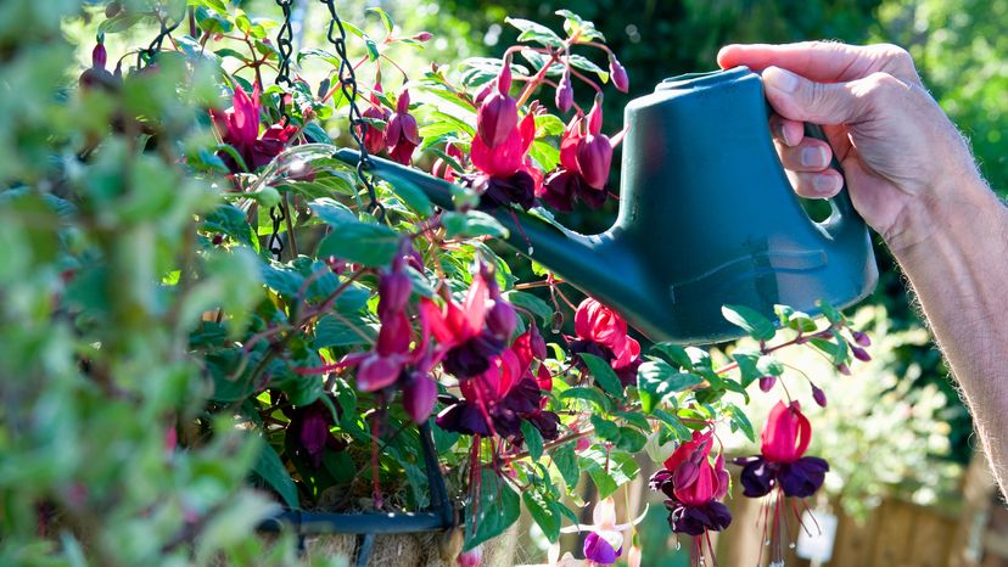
Query: Can you measure the spot at x=414, y=376 to the green watering can seen at x=694, y=220?
Result: roughly 333 mm
Query: Next, the distance between the spot at x=589, y=336 and the spot at x=162, y=226.
Result: roughly 474 mm
Query: nearer the camera? the spot at x=414, y=376 or the green watering can
Result: the spot at x=414, y=376
Query: I'd like the distance from the camera to the spot at x=160, y=89.
Result: roughly 663 mm
Query: Is the spot at x=162, y=226 further away from the camera than the spot at x=589, y=336? Answer yes or no.
Result: no
